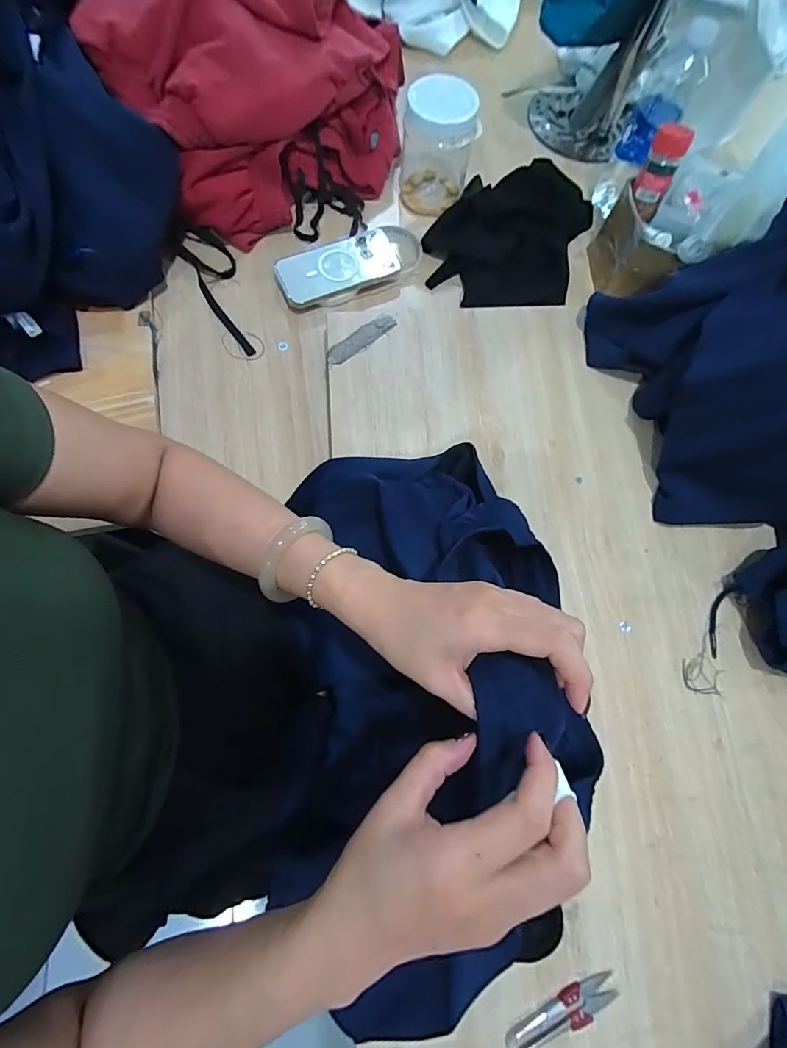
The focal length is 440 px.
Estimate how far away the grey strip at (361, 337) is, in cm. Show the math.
Edge pixels: (327, 363), (392, 317)
Actual span across the view ≈ 9.9 cm
Span in pixels = √((392 − 327)² + (363 − 317)²) = 80 px
Depth = focal length × actual span / span in pixels = 440 × 9.9 / 80 = 54.5 cm
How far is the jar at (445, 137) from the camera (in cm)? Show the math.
Edge pixels: (445, 73), (436, 217)
Actual span across the view ≈ 20.2 cm
Span in pixels = √((445 − 436)² + (217 − 73)²) = 144 px
Depth = focal length × actual span / span in pixels = 440 × 20.2 / 144 = 61.7 cm
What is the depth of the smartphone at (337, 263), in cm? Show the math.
Edge pixels: (278, 288), (395, 247)
Actual span across the view ≈ 17.0 cm
Span in pixels = √((395 − 278)² + (288 − 247)²) = 124 px
Depth = focal length × actual span / span in pixels = 440 × 17.0 / 124 = 60.3 cm
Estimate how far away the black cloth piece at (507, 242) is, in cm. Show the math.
Edge pixels: (429, 227), (590, 227)
Actual span across the view ≈ 22.4 cm
Span in pixels = 590 − 429 = 161 px
Depth = focal length × actual span / span in pixels = 440 × 22.4 / 161 = 61.2 cm
